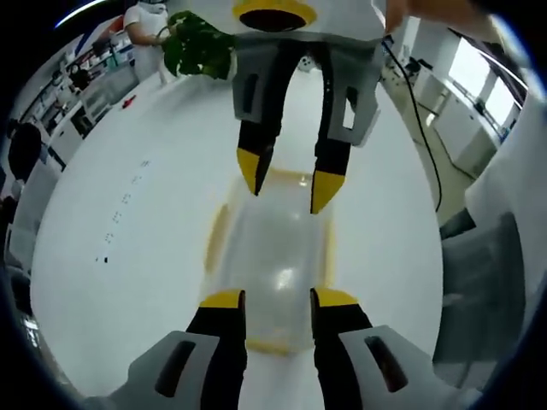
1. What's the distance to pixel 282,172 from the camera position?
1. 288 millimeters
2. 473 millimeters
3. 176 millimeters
1. 288 millimeters
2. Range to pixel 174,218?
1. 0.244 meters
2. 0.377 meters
1. 0.244 meters
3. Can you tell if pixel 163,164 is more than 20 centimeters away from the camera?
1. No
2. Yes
2. Yes
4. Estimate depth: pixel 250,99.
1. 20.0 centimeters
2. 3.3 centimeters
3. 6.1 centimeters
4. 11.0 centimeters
4. 11.0 centimeters
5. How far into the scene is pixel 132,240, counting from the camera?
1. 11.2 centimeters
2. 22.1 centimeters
2. 22.1 centimeters
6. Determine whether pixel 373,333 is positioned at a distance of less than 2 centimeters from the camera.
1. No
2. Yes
1. No
